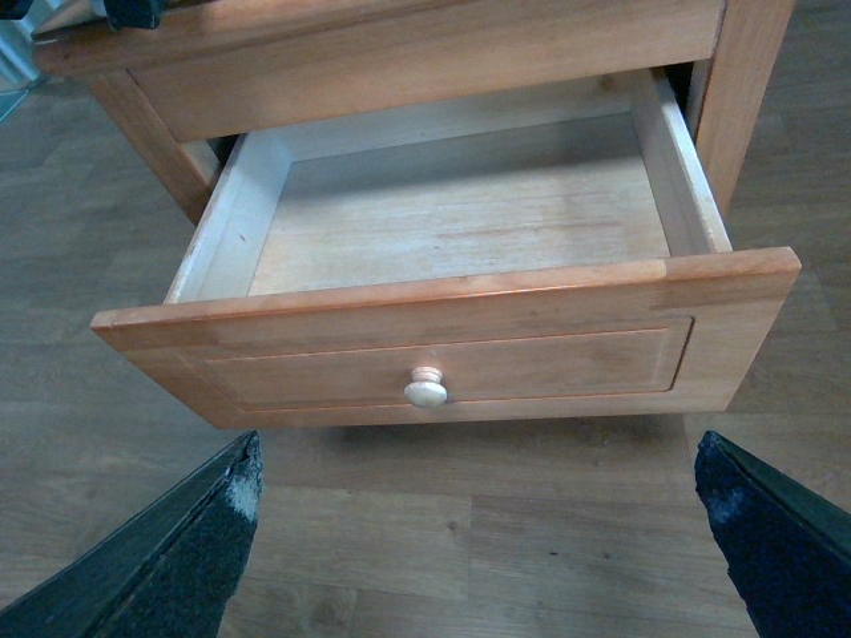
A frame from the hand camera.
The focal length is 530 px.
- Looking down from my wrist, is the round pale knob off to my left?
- yes
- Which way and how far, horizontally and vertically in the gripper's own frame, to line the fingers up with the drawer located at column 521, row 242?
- right by 6.6 cm / down by 8.3 cm
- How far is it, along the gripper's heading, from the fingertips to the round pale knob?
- around 17.0 cm
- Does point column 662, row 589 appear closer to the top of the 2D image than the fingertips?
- no
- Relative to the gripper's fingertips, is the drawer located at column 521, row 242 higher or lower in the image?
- higher
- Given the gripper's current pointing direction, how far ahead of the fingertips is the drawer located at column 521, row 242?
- around 32.0 cm
